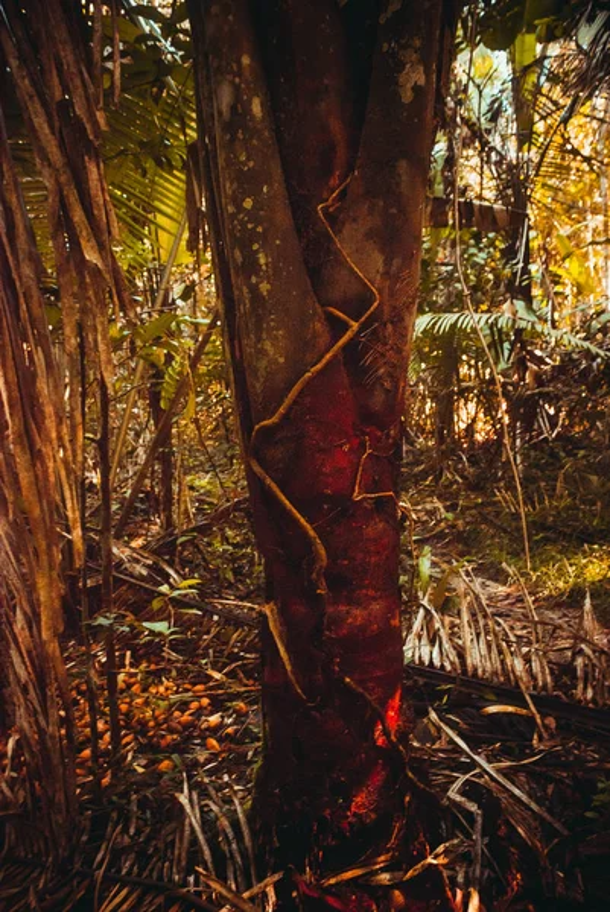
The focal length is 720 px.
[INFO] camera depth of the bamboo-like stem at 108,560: 6.1 feet
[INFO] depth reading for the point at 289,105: 4.4 feet
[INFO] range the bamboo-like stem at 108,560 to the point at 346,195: 3.5 feet
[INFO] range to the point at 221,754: 6.5 feet
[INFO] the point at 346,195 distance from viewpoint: 4.4 feet
